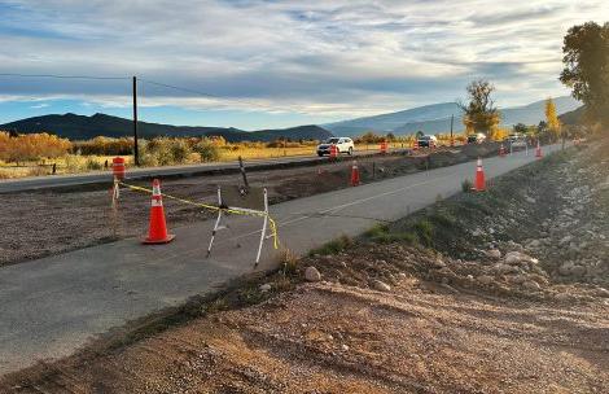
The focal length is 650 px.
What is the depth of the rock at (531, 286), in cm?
947.7
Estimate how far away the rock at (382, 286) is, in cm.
823.4
